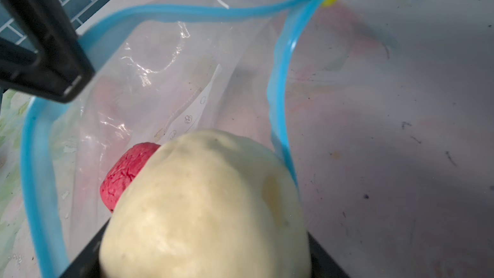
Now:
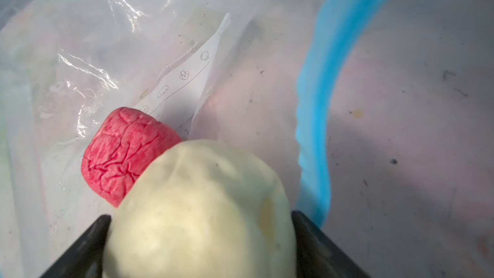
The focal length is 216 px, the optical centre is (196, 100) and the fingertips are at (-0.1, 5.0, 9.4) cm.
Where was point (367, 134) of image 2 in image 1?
[344, 172]
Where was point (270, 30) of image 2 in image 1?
[261, 80]
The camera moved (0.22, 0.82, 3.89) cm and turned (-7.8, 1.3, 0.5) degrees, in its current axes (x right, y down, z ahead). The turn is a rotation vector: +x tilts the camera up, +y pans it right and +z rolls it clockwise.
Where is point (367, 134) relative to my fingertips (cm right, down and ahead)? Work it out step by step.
Match in image 1: (344, 172)
Lens distortion: small
Without the rotation = (344, 172) rotated by (7.8, -1.3, -0.5) degrees = (333, 139)
Parallax in x = 333 - 367 = -34 px
Pixels from centre = 333 - 196 = 137 px
Depth = (focal length * move right - pixels from centre * move ahead) / parallax = (216 * 0.22 - 137 * 3.89) / (-34) = (47.52 - 532.93) / (-34) = -485.41 / (-34) = 14.3 cm
Right of the camera ~ 11.3 cm
Down from the camera ~ 2.0 cm
Offset = (right, down, depth) - fingertips = (11.3, 2.0, 14.3) - (-0.1, 5.0, 9.4) = (11.4, -3.0, 4.9) cm
Would closing now pinch that exact spot? no
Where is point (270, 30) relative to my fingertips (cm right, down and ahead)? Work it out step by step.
Match in image 1: (261, 80)
Lens distortion: small, but non-square pixels can throw off triangulation
Depth by eye ~ 19.9 cm
Right of the camera ~ 6.8 cm
Down from the camera ~ -6.1 cm
Offset = (right, down, depth) - fingertips = (6.8, -6.1, 19.9) - (-0.1, 5.0, 9.4) = (6.9, -11.1, 10.5) cm
Would closing now pinch that exact spot? no
